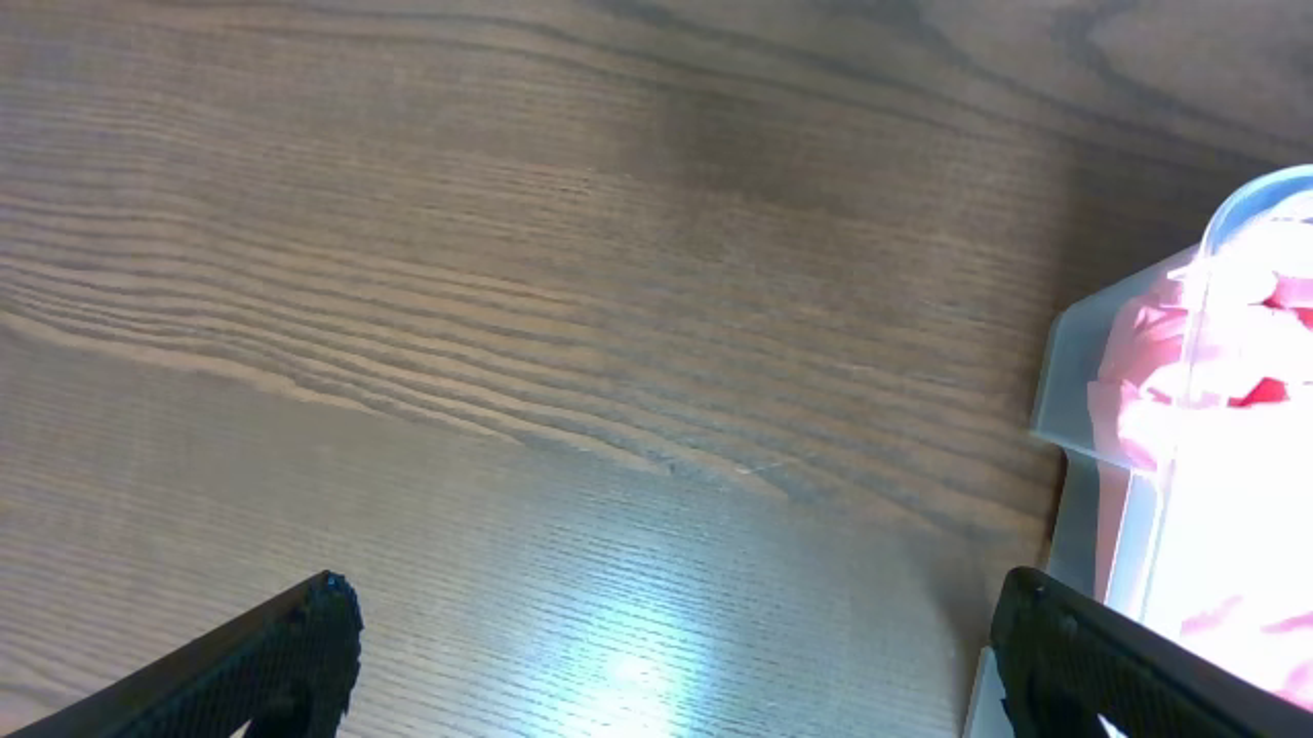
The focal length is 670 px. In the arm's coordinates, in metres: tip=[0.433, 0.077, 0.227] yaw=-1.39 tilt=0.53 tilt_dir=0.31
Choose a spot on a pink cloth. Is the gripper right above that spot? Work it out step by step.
Pink cloth: pixel (1234, 583)
Spot straight below the gripper: (694, 470)
Offset right in the image ≈ 0.188 m
Offset up in the image ≈ -0.029 m
Image right, in the arm's axes = (cos(yaw), sin(yaw)) = (cos(-1.39), sin(-1.39)) = (0.180, -0.984)
Image up, in the arm's axes = (-sin(yaw), cos(yaw)) = (0.984, 0.180)
Move = offset right × image right + offset up × image up = 0.188 × (0.180, -0.984) + (-0.029) × (0.984, 0.180) = (0.005, -0.190) m
New position = tip + move = (0.433, 0.077) + (0.005, -0.190) = (0.438, -0.113) m
Distance to move = √(0.005² + (-0.190)²) = 0.190 m
Lined up (within 0.02 m)? 0.190 ≥ 0.02, so no
